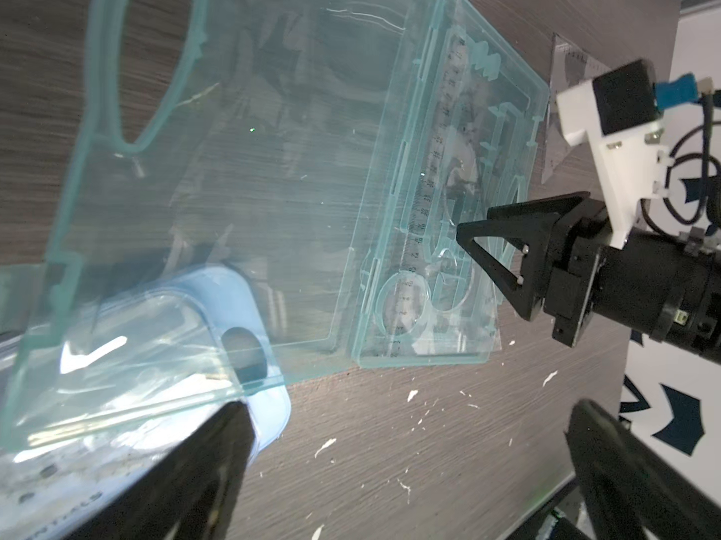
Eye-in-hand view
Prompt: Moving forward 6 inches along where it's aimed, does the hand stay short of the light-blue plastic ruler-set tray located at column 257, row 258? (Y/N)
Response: N.

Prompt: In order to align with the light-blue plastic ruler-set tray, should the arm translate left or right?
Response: Left.

